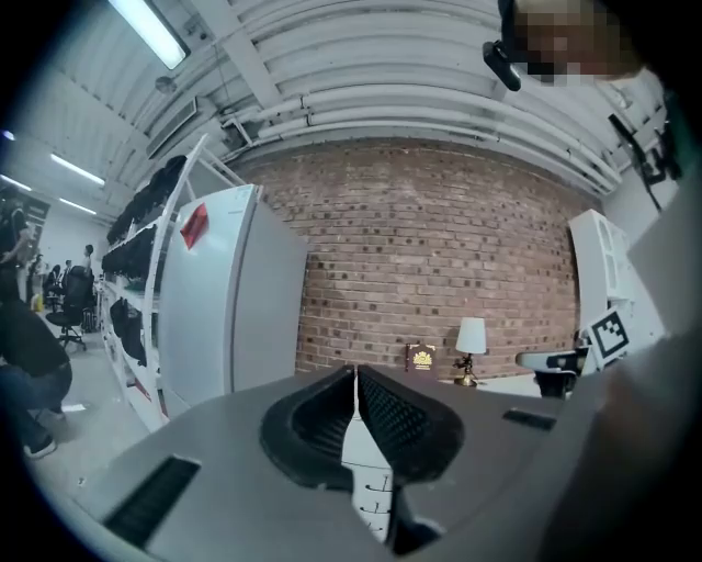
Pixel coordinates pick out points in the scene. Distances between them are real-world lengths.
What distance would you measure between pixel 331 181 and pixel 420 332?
120.1cm

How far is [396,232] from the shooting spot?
989mm

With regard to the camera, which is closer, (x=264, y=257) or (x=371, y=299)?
(x=264, y=257)

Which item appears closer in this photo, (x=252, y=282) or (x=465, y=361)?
(x=252, y=282)

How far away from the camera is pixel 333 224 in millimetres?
1068

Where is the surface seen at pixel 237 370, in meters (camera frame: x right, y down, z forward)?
(-0.398, 0.306, 0.466)

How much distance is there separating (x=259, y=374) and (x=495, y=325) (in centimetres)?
128.0

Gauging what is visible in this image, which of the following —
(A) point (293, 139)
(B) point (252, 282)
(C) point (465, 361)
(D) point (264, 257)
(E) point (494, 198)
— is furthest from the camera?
(A) point (293, 139)

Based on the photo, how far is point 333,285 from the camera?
1.008 metres

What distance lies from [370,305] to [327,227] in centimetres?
58.5

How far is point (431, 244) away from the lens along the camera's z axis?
0.942 metres

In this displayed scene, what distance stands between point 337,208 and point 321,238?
245 mm

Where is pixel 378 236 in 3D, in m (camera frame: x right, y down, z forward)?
(0.166, -0.286, 1.004)

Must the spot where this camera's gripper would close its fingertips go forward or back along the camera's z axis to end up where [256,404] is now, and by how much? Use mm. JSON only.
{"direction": "back", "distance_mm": 57}

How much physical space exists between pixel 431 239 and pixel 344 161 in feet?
2.961

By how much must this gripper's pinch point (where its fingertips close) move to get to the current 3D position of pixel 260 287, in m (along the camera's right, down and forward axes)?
(-0.366, -0.035, 0.487)

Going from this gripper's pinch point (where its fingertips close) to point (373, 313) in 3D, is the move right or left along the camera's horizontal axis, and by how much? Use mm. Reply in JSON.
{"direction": "right", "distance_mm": 115}

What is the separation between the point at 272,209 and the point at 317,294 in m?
0.804

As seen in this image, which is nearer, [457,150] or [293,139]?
[457,150]

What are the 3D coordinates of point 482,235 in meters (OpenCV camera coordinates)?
(0.839, -0.303, 0.890)

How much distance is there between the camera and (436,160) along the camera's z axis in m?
1.014

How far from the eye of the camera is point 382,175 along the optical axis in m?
1.066

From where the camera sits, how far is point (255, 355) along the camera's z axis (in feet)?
1.852

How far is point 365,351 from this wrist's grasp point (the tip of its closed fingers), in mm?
887

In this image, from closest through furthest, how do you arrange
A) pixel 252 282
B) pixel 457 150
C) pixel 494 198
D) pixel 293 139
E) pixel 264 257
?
pixel 252 282 → pixel 264 257 → pixel 494 198 → pixel 457 150 → pixel 293 139

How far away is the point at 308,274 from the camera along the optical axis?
1047 millimetres

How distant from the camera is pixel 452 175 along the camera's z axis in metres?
0.976
